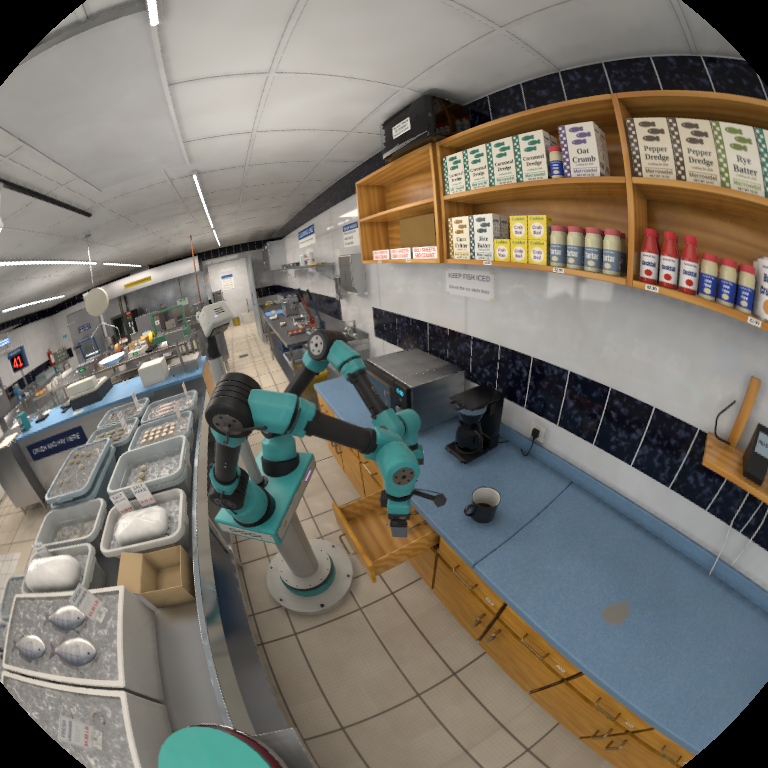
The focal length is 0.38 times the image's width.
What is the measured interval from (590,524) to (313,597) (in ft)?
4.71

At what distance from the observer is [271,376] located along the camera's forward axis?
442.2 centimetres

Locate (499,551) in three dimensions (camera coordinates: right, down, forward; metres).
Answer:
(0.400, 0.579, 0.844)

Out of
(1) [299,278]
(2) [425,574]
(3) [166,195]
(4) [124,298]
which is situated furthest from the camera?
(4) [124,298]

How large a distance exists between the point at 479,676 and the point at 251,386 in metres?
1.60

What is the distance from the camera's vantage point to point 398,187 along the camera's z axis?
1592 mm

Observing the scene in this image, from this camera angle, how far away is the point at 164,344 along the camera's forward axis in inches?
144.38

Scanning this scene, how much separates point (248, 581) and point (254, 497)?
1039 millimetres

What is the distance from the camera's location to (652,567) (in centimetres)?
57.9

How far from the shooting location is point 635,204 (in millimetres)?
464

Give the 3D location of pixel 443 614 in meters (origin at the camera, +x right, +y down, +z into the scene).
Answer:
(0.319, 1.235, 1.207)

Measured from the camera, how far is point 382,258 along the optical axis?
1.64m

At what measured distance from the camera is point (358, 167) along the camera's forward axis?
1.92 meters

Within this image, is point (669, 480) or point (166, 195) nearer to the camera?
point (669, 480)

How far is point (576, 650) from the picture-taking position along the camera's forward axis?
1.469ft

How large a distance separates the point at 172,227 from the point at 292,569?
3710 mm

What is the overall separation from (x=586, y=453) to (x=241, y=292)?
10245 millimetres

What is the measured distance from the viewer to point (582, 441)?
101.3cm

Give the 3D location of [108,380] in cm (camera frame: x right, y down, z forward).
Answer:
(-296.4, -3.8, 216.0)

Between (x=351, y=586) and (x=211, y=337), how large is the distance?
1.49 metres

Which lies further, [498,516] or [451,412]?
[451,412]

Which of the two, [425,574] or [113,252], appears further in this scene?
[113,252]

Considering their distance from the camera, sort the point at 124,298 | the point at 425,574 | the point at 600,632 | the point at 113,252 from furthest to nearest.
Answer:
the point at 124,298, the point at 113,252, the point at 425,574, the point at 600,632
